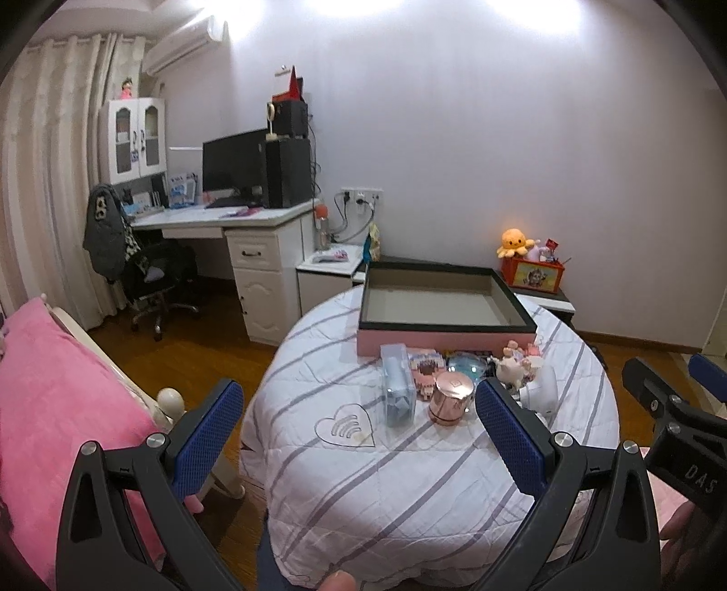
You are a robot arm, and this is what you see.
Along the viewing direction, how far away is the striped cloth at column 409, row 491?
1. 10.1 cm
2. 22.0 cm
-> 2.
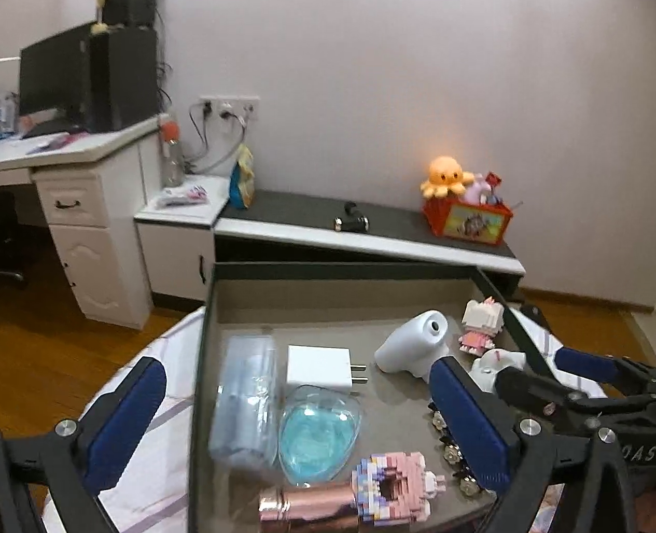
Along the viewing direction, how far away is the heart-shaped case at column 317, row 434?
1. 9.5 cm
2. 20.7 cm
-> 2.
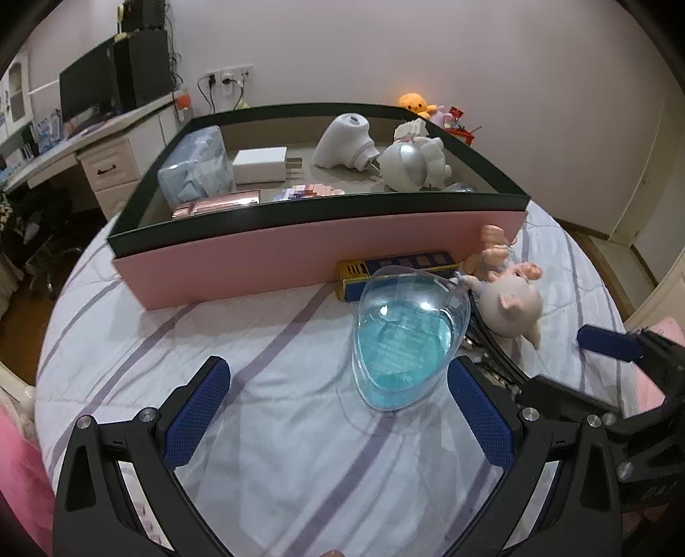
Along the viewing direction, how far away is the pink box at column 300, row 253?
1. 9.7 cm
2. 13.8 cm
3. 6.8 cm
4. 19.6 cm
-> 2.
